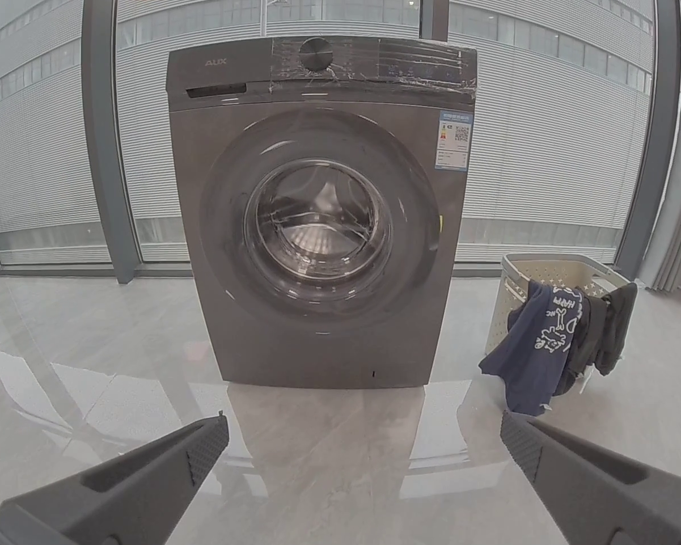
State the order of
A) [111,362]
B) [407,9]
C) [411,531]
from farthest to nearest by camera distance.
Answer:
[407,9] > [111,362] > [411,531]

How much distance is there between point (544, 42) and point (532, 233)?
998 millimetres

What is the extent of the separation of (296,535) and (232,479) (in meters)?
0.191

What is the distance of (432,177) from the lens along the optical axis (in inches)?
21.08

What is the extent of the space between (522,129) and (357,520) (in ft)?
5.333

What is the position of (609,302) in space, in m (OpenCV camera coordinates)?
(0.719, 0.082, 0.606)

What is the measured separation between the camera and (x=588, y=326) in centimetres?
58.4

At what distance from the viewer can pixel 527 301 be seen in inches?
25.58

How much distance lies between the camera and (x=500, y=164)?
1.268m

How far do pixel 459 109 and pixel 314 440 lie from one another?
78.3 cm

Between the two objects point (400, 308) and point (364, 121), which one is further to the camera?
point (400, 308)

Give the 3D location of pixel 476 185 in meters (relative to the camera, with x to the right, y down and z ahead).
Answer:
(0.658, -0.427, 1.317)

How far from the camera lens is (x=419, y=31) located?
0.990 m

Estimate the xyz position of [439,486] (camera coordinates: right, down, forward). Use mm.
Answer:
(209, 469, 536)

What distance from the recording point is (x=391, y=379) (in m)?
0.773

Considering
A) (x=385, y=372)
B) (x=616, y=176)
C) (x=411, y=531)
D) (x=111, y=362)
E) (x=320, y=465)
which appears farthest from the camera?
(x=616, y=176)

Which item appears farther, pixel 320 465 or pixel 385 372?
pixel 385 372

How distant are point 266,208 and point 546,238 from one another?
157.1 centimetres

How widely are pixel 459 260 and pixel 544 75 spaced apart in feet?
3.420

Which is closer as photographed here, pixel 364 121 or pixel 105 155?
pixel 364 121

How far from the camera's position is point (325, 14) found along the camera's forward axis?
97.8 cm

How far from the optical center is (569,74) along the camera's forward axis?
1043 millimetres

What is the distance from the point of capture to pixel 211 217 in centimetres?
57.6
